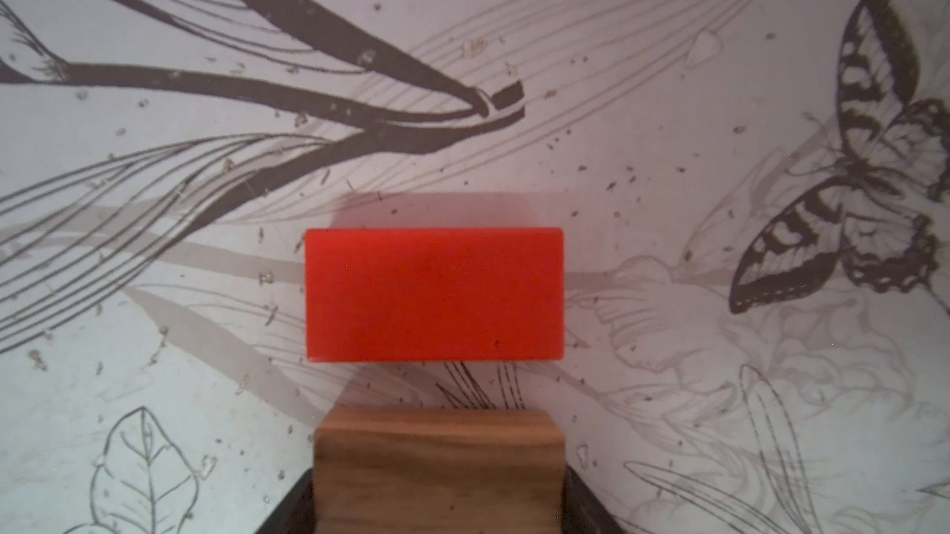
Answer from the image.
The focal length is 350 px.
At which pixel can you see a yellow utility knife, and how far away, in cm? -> not found
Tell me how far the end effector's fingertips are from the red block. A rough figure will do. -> around 5 cm
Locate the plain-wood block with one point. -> [437, 457]
